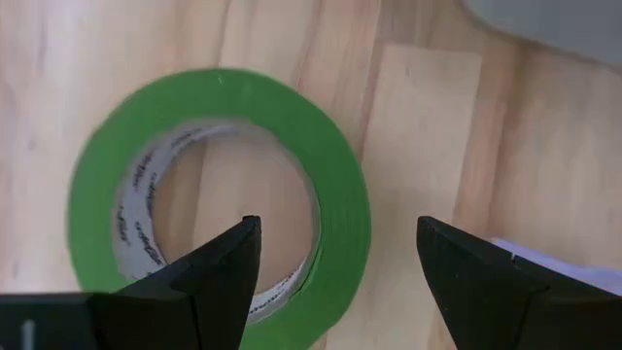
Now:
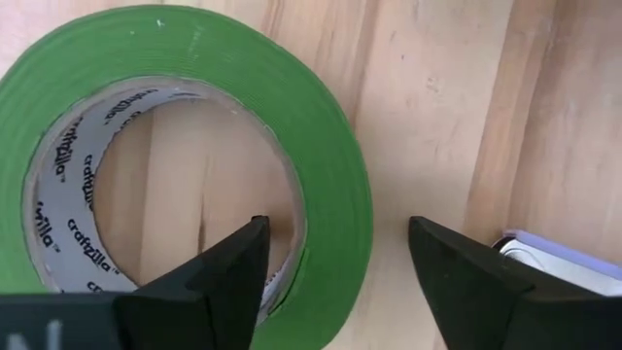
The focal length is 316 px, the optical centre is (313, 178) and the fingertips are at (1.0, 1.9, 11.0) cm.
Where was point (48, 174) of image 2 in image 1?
[128, 185]
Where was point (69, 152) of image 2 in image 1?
[143, 169]
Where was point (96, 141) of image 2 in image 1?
[162, 162]
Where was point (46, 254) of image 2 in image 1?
[122, 247]
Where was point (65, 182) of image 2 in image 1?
[137, 192]
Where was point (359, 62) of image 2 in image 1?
[365, 106]
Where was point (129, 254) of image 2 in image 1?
[179, 251]
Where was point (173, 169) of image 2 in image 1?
[219, 185]
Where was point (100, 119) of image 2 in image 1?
[168, 145]
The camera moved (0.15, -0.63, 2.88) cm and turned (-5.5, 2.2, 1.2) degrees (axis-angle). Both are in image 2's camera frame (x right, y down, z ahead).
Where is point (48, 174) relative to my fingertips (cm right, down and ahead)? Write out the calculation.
In image 1: (128, 185)
Lens distortion: small
Corrected for the turn = (128, 185) rotated by (5.5, -2.2, -1.2) degrees = (111, 159)
Parallax in x = 111 - 48 = 63 px
Pixels from centre = 111 - 313 = -202 px
Depth = (focal length * move right - pixels from centre * move ahead) / parallax = (316 * 0.15 - (-202) * 2.88) / 63 = (47.4 - (-581.76)) / 63 = 629.16 / 63 = 10.0 cm
Right of the camera = (x - centre x) * depth / focal length = (48 - 313) * 10.0 / 316 = -8.4 cm
Down from the camera = (y - centre y) * depth / focal length = (174 - 178) * 10.0 / 316 = -0.1 cm
Offset = (right, down, depth) - fingertips = (-8.4, -0.1, 10.0) - (1.0, 1.9, 11.0) = (-9.4, -2.0, -1.0) cm
Between the fingers? no
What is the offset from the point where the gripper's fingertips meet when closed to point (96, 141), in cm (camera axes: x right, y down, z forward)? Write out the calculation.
In image 1: (162, 162)
Lens distortion: small
Corrected for the turn = (162, 162) rotated by (5.5, -2.2, -1.2) degrees = (145, 134)
Parallax in x = 145 - 96 = 49 px
Pixels from centre = 145 - 313 = -168 px
Depth = (focal length * move right - pixels from centre * move ahead) / parallax = (316 * 0.15 - (-168) * 2.88) / 49 = (47.4 - (-483.84)) / 49 = 531.24 / 49 = 10.8 cm
Right of the camera = (x - centre x) * depth / focal length = (96 - 313) * 10.8 / 316 = -7.4 cm
Down from the camera = (y - centre y) * depth / focal length = (141 - 178) * 10.8 / 316 = -1.3 cm
Offset = (right, down, depth) - fingertips = (-7.4, -1.3, 10.8) - (1.0, 1.9, 11.0) = (-8.4, -3.2, -0.2) cm
Between the fingers? no
